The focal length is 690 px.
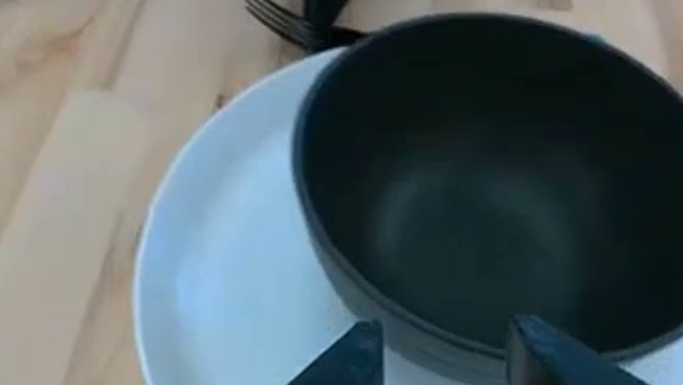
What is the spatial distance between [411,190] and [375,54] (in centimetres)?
6.0

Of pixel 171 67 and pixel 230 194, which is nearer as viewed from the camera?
pixel 230 194

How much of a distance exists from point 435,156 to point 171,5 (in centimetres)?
18.7

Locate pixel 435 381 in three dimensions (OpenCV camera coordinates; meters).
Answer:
(0.036, 0.072, 0.256)

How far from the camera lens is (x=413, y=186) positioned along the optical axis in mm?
287

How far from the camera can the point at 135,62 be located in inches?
14.09

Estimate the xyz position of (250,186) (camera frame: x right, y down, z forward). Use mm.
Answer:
(-39, -2, 305)

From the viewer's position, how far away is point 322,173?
241mm

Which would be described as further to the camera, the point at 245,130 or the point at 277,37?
the point at 277,37

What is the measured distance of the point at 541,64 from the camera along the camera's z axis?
27.4 centimetres

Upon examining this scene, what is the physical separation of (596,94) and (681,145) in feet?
0.129

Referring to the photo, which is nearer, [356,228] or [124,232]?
[356,228]

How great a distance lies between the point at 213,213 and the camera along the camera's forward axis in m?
0.291

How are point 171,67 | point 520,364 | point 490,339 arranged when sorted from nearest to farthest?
point 520,364 → point 490,339 → point 171,67

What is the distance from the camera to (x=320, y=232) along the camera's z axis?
7.95 inches

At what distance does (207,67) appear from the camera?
0.360 metres

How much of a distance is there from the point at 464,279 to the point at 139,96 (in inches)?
7.17

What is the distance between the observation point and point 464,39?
0.893 feet

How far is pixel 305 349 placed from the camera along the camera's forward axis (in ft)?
0.855

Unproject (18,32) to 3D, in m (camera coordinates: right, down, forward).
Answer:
(-0.165, -0.081, 0.365)

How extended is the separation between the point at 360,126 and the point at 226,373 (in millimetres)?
104

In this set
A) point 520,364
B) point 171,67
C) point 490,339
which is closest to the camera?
point 520,364

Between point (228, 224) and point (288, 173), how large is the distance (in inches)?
1.54
